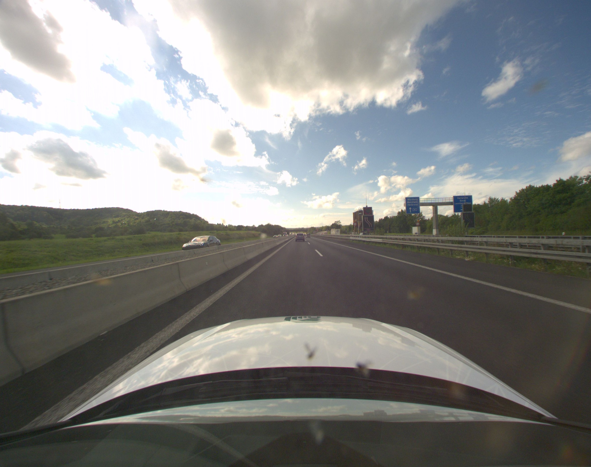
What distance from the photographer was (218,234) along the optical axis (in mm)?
71838

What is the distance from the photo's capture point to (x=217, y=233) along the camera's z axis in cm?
6752

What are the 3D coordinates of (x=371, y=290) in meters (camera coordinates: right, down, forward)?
(1.90, 1.50, 5.80)

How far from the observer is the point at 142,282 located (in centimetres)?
457

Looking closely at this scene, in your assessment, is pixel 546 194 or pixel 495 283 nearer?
pixel 495 283

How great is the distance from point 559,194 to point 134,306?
6569 cm

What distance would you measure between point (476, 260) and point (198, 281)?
13142 mm

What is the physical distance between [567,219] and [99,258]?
229 feet

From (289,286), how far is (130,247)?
108 ft

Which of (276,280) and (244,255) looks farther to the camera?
(244,255)

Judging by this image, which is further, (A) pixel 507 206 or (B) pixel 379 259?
(A) pixel 507 206

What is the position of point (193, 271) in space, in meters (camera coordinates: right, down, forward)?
(-3.26, 1.21, 6.82)

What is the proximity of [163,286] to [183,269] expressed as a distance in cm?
100

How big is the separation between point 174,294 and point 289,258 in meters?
8.68

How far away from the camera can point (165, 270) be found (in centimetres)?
537

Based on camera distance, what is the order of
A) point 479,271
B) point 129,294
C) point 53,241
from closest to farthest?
1. point 129,294
2. point 479,271
3. point 53,241

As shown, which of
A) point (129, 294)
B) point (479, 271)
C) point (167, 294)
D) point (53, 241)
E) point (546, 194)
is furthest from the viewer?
point (546, 194)

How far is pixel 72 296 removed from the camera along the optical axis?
319 centimetres

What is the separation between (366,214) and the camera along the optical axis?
34.8 meters

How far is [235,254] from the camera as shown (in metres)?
11.2

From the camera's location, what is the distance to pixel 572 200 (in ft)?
138

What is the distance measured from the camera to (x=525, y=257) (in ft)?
32.9

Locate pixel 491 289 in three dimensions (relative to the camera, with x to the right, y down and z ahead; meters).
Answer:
(4.94, 1.45, 5.69)
